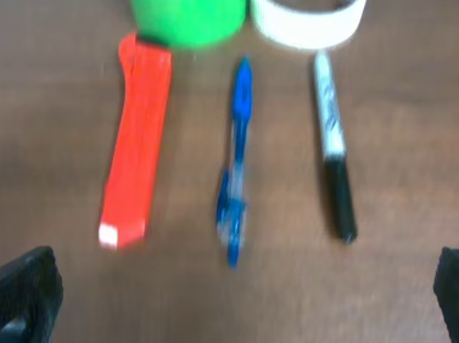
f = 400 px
How far in front of the end effector tip, along its axis, is the black marker located at (x=334, y=148)?
[1] 5 in [2] 9 in
Answer:
1
How far in front of the end effector tip, along its axis, is the orange cutter located at (x=145, y=57)?
[1] 7 in [2] 3 in
Answer:
1
How far in front of the end effector tip, along its axis, is the blue pen located at (x=231, y=203)?
[1] 8 in [2] 4 in [3] 2 in
Answer:
2
How far in front of the end effector tip, along its axis, is the white tape roll located at (x=307, y=31)?
[1] 8 in [2] 6 in
Answer:
1
lateral delta fingertips to the orange cutter located at (x=145, y=57)
[1] 3 in to the right [2] 3 in to the left
Answer:
2
how far sideways is the black marker located at (x=334, y=148) from the tool tip
[1] 2 in to the left [2] 2 in to the right
Answer:
2
